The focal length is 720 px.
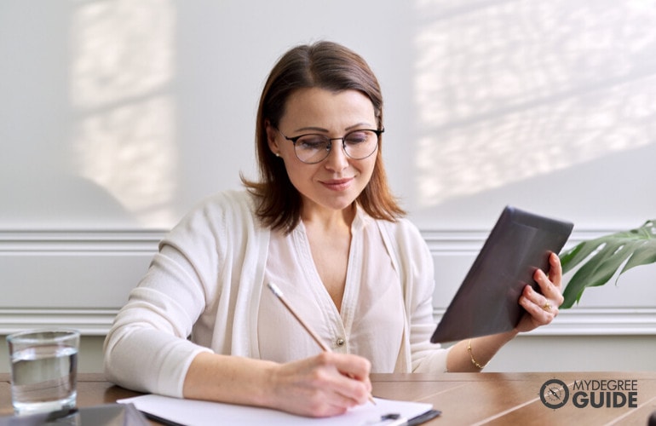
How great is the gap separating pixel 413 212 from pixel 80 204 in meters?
0.94

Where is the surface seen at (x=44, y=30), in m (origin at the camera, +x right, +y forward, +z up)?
(-0.79, 2.01, 0.51)

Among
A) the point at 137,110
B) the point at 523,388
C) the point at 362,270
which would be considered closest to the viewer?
the point at 523,388

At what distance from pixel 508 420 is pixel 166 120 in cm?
137

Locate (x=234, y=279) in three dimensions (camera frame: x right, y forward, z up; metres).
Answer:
(-0.20, 1.56, -0.14)

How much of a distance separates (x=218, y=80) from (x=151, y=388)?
112cm

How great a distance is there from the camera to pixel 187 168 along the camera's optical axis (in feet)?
6.63

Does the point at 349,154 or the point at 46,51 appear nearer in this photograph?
the point at 349,154

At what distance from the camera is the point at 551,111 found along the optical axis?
6.68 feet

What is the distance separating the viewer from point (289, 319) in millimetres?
1530

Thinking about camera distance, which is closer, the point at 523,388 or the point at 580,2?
the point at 523,388

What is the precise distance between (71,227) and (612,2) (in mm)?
1642

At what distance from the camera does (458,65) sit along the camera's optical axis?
6.65ft

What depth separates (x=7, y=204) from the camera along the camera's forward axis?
204cm

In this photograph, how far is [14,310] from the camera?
2029 millimetres

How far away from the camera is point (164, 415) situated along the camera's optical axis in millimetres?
977

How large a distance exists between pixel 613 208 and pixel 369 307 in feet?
2.91

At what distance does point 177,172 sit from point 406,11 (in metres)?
0.78

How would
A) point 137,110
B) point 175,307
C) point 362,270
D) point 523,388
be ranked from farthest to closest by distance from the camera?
point 137,110 → point 362,270 → point 175,307 → point 523,388

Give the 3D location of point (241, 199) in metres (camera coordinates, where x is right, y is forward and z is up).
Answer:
(-0.20, 1.65, 0.03)

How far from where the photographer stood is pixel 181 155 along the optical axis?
202 centimetres

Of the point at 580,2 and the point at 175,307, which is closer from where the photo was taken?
the point at 175,307

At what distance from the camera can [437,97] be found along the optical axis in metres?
2.03
